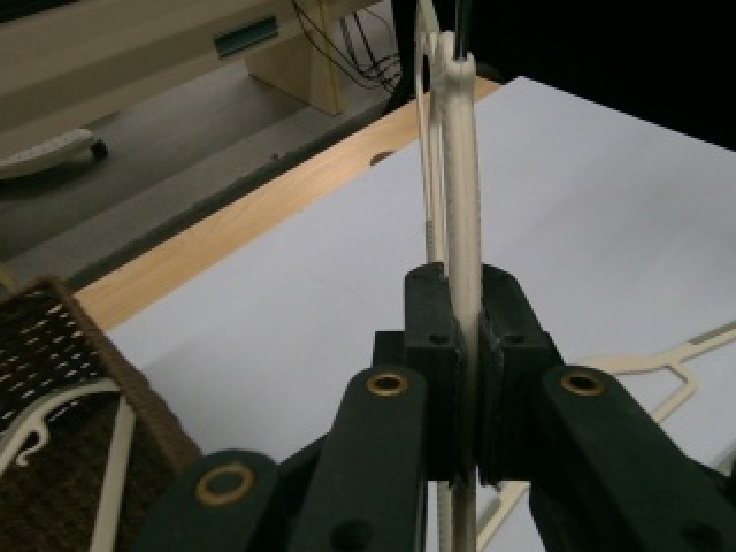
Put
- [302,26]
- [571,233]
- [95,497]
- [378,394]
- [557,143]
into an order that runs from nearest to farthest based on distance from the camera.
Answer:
1. [378,394]
2. [95,497]
3. [571,233]
4. [557,143]
5. [302,26]

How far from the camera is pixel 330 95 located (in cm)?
178.9

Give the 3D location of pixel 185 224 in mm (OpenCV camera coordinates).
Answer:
(-535, -153, 1512)

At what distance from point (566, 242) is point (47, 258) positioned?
149.0 centimetres

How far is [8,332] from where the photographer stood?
0.336m

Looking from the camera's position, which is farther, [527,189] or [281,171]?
[281,171]

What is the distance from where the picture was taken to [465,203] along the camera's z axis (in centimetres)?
8.4

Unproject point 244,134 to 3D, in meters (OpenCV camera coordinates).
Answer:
(-0.436, -0.507, 1.820)

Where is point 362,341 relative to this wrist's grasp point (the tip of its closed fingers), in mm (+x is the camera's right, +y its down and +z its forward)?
(-22, 47, 304)

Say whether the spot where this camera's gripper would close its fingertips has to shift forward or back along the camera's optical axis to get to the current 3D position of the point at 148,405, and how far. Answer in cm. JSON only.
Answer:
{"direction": "forward", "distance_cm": 17.4}

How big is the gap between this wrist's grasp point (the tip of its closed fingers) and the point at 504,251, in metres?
0.373

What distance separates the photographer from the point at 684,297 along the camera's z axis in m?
0.405

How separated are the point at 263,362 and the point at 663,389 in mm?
310

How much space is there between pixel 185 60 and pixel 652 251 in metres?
1.358

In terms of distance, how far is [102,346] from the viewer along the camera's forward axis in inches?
11.36

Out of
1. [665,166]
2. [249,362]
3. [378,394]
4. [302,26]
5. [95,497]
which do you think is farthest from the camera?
[302,26]

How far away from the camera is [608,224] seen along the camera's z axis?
475 millimetres

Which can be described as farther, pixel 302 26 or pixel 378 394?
pixel 302 26

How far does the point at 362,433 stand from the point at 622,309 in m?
0.405

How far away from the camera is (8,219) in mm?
1623

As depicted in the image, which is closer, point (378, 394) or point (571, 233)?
point (378, 394)

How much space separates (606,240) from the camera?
46.1 cm

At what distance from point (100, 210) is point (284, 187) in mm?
1238

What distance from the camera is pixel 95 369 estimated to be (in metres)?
0.392

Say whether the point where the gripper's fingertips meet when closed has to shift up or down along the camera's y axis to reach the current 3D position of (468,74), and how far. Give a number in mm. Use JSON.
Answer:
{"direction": "up", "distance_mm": 42}

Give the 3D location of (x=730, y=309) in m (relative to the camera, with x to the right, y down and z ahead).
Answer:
(0.301, 0.028, 0.390)
